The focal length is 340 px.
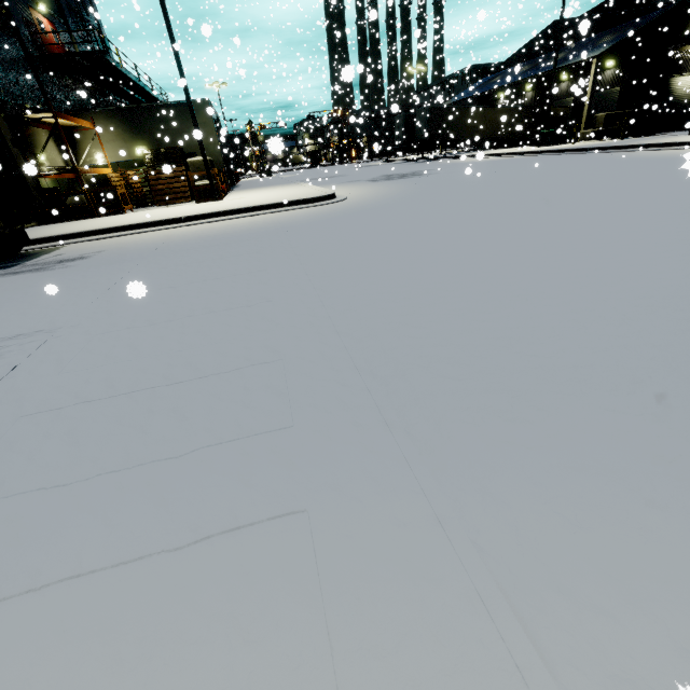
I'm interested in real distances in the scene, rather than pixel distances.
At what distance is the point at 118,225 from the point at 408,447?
12508 mm

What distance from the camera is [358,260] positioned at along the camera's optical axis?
5.04m

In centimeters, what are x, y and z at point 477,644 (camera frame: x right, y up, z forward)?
(40, -92, 106)

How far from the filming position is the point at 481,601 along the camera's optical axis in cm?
115

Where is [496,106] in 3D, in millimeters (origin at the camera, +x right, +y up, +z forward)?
(14352, 22626, 32688)

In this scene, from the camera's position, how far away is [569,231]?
5148mm

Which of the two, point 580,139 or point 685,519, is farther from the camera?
point 580,139

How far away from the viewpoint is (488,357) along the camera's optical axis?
2.44 m

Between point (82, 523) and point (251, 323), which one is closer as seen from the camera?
point (82, 523)

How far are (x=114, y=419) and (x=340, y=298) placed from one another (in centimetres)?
234

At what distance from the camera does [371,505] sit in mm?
1512

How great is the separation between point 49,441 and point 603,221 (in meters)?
7.23

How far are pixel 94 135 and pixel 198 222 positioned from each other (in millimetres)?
14431

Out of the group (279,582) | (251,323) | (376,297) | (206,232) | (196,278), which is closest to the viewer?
(279,582)

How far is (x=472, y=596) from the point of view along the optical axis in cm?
116

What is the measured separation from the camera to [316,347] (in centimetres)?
286

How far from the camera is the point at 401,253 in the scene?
16.7 feet

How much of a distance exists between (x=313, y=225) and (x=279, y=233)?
88 centimetres

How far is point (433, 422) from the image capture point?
1.94 metres

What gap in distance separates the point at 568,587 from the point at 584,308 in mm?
2414

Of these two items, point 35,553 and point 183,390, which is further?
point 183,390

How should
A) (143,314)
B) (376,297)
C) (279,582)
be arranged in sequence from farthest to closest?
1. (143,314)
2. (376,297)
3. (279,582)

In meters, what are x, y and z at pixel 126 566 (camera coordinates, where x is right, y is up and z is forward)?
(-0.89, -0.90, 1.40)
